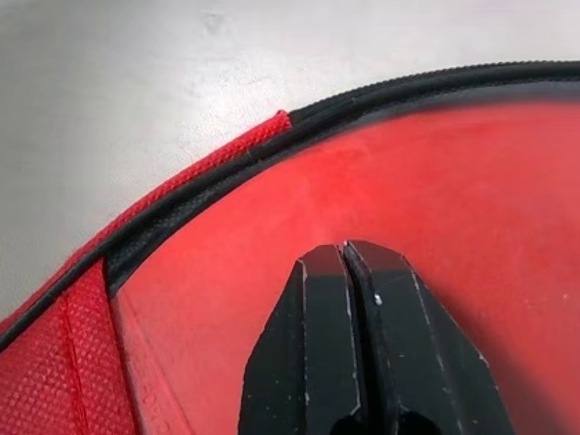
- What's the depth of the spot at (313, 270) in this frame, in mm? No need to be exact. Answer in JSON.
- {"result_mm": 83}
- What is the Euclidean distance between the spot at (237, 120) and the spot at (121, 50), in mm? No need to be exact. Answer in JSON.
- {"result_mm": 44}
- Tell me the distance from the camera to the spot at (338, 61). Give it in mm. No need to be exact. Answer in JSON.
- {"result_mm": 139}
